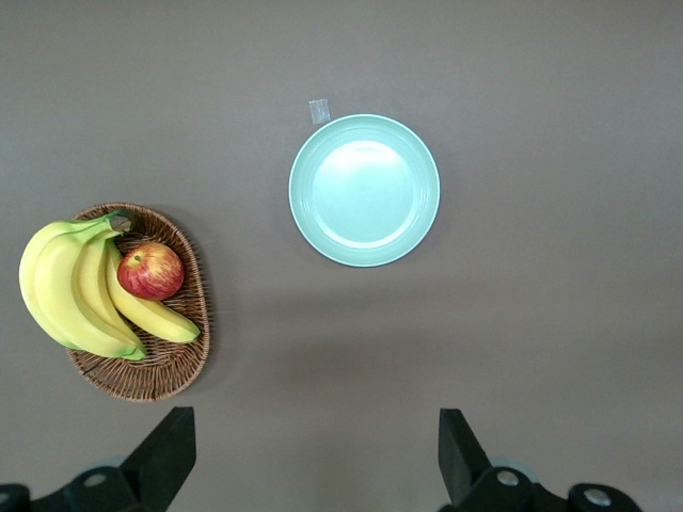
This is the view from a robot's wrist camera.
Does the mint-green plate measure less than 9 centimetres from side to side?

No

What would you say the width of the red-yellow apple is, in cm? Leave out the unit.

7.7

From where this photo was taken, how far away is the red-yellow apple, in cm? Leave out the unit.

52.4

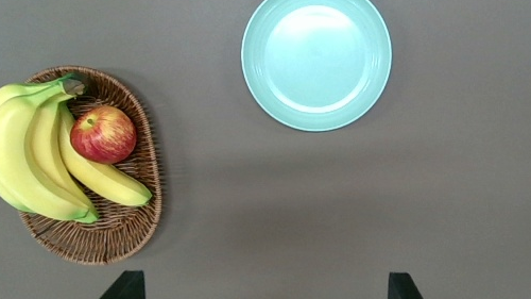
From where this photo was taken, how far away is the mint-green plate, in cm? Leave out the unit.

56.1

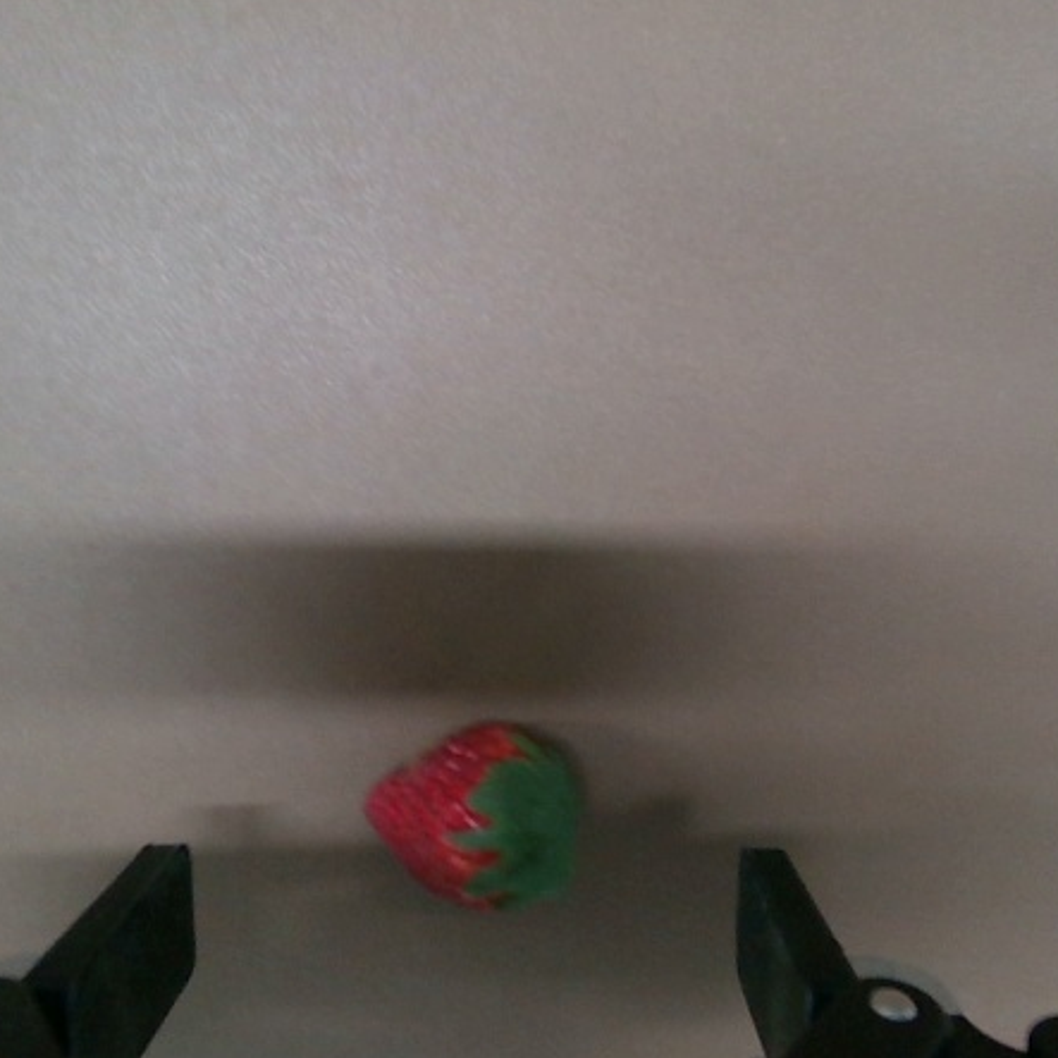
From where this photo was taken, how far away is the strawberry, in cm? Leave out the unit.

16.2

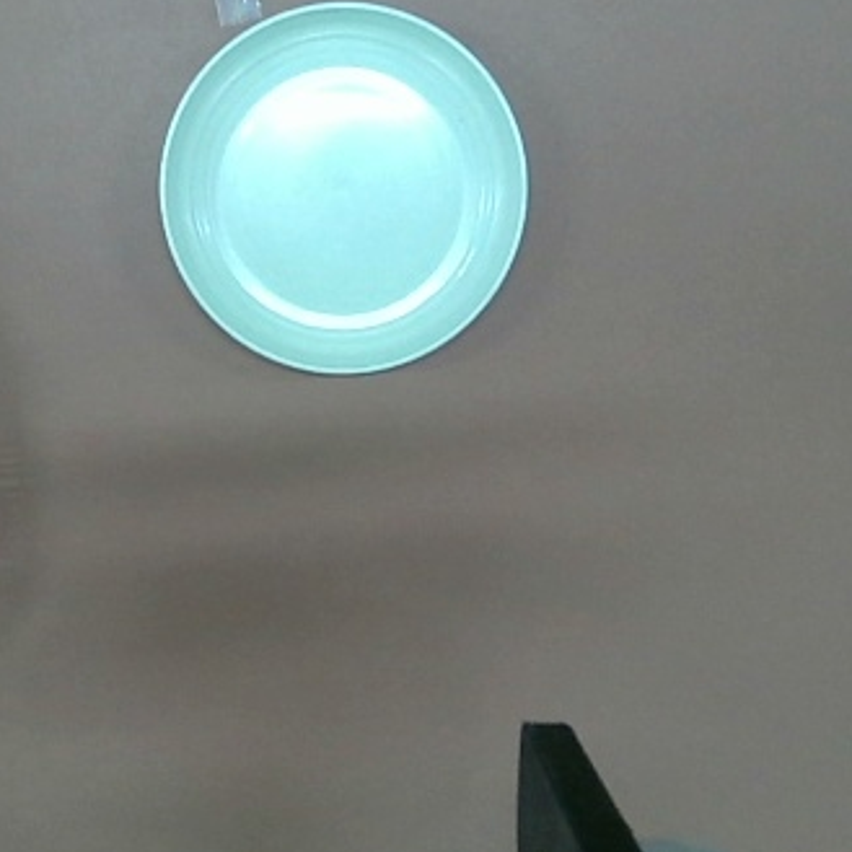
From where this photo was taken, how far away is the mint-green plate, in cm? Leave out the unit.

55.9

